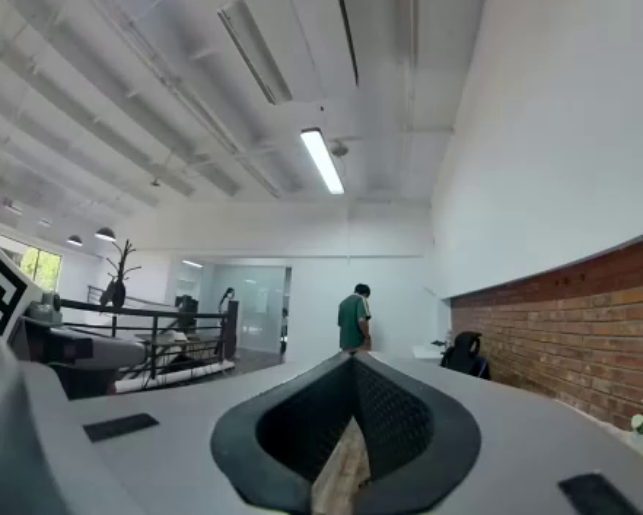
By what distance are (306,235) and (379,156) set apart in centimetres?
197.0

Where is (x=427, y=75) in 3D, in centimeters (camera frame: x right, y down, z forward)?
(85.8, -156.7, 138.8)

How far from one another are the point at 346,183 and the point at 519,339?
126.81 inches

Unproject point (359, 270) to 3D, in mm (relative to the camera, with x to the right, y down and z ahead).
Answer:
(628, 225, 3637)

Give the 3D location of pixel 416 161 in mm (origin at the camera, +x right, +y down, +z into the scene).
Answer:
(1229, -1280, 2569)

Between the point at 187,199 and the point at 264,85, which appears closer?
the point at 264,85

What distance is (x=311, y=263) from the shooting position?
3960 mm

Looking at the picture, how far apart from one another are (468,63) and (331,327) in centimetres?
376.8

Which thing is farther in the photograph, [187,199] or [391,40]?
[187,199]

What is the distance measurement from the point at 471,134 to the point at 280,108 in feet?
7.060

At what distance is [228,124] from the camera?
258.8 centimetres

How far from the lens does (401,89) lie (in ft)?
5.737

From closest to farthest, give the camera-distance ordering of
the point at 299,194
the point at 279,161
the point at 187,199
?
the point at 279,161, the point at 299,194, the point at 187,199

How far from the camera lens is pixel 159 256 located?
17.322 feet

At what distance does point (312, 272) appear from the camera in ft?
12.838

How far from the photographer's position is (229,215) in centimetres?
485.7

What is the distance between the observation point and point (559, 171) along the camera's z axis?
1.796ft

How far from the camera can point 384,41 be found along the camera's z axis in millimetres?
1311

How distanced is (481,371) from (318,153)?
2724 mm

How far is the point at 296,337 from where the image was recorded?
12.188ft

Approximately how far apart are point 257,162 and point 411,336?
145.21 inches

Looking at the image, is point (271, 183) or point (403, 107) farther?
point (271, 183)

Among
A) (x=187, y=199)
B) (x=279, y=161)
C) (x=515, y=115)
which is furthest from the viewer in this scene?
(x=187, y=199)
